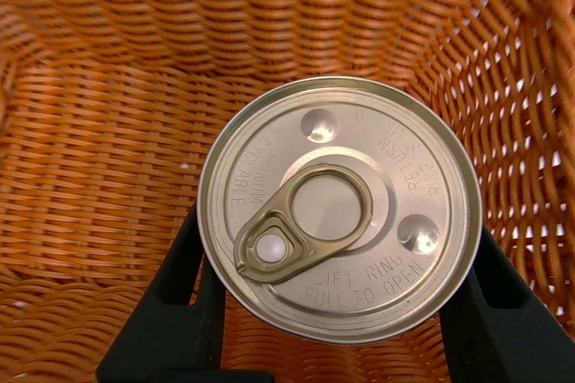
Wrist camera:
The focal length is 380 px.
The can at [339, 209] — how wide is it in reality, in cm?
Somewhere near 7.2 cm.
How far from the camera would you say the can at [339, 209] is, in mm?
The camera is 95 mm from the can at [339, 209].
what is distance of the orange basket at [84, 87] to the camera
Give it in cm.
It's 20.8 cm away.
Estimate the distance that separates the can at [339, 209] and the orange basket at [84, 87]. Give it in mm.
Close to 183 mm.
